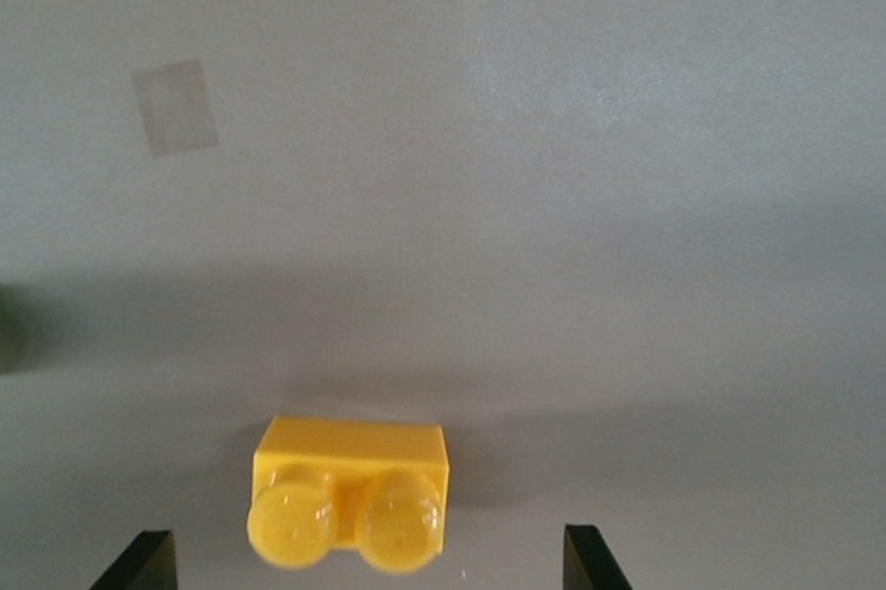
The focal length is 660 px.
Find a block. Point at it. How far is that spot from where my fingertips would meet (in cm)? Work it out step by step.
Where the fingertips would meet: pixel (373, 540), depth ≈ 16.4 cm
Block: pixel (335, 484), depth ≈ 20.6 cm
Forward = object depth - fingertip depth = 20.6 - 16.4 = 4.2 cm
Right of the fingertips ≈ -1.4 cm
Down from the fingertips ≈ -0.2 cm
Total distance = √(forward² + right² + down²) = √(4.2² + (-1.4)² + (-0.2)²) = 4.4 cm
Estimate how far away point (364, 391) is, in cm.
24.0
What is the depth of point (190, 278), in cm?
23.1
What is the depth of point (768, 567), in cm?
25.7
